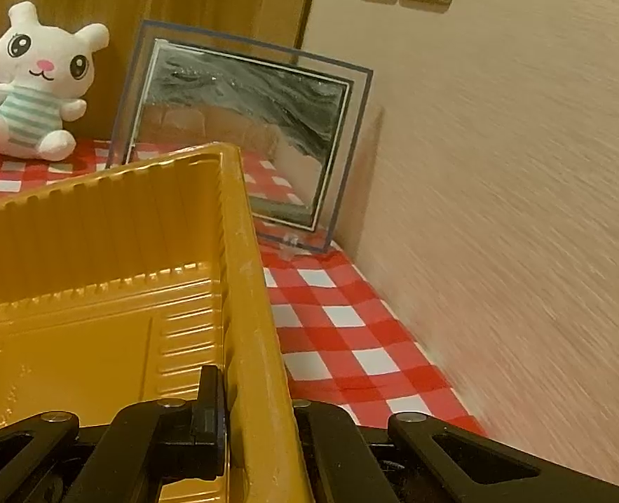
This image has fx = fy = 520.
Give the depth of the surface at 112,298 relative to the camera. 25.9 centimetres
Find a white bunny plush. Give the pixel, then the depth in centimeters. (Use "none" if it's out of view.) 38,84, 48.0 centimetres
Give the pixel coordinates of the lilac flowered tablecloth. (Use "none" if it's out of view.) none
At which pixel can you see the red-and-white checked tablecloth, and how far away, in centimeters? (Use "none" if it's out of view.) 335,330, 38.0 centimetres
